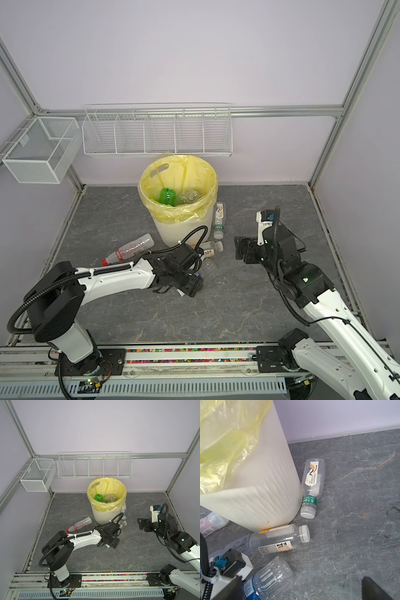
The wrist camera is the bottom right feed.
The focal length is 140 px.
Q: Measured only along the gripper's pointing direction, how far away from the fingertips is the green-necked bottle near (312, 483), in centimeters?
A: Projected onto the approach axis, the distance from the fingertips to the green-necked bottle near (312, 483) comes to 30.0 cm.
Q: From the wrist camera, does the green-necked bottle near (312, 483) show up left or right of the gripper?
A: With respect to the fingers, the green-necked bottle near (312, 483) is located on the right.
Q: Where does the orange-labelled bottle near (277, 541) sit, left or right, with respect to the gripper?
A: With respect to the fingers, the orange-labelled bottle near (277, 541) is located on the left.
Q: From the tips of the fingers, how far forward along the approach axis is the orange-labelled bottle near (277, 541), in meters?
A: The approach-axis offset between the TCP and the orange-labelled bottle near (277, 541) is 0.199 m.
